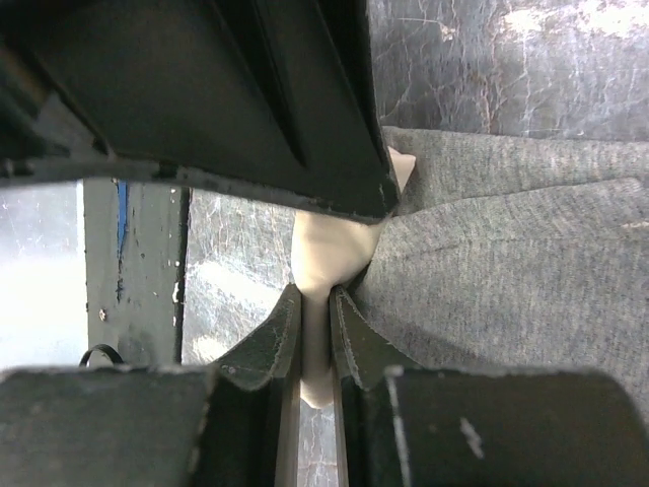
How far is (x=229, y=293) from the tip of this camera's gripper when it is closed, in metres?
0.068

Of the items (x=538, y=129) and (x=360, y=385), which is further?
(x=538, y=129)

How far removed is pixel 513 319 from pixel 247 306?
12.0 centimetres

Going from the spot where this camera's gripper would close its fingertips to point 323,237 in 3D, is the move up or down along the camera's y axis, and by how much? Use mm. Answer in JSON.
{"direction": "up", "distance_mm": 23}

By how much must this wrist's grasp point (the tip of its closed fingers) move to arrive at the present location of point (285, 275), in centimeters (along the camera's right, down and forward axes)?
(-1.4, -0.7, 2.5)

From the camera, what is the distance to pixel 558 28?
10.2cm

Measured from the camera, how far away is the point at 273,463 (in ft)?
0.208

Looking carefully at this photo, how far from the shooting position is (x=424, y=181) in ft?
0.424

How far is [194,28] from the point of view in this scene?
69mm

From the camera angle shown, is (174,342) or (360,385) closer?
(360,385)

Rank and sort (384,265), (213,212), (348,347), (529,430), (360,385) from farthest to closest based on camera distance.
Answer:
(213,212) > (384,265) > (348,347) > (360,385) > (529,430)

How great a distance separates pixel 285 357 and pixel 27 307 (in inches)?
16.68

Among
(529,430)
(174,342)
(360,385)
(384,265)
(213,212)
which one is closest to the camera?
(529,430)

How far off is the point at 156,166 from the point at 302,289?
0.079m

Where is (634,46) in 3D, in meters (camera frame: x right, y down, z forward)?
(0.074, -0.047, 0.093)

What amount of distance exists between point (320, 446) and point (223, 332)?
75mm

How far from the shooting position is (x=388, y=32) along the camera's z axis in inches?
5.12

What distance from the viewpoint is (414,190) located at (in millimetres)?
132

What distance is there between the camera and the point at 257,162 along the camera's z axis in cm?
8.1

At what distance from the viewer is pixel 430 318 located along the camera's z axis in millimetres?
134

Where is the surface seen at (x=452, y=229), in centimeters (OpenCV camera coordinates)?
(4.1, -0.5, 12.6)

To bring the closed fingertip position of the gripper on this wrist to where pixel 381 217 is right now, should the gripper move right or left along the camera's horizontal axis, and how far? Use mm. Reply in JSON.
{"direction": "right", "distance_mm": 18}

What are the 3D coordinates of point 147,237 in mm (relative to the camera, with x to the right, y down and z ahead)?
(-106, -4, 239)

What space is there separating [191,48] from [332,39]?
32mm

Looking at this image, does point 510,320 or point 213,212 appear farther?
point 213,212

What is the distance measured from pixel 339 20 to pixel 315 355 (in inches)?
3.88

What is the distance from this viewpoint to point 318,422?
6.83 inches
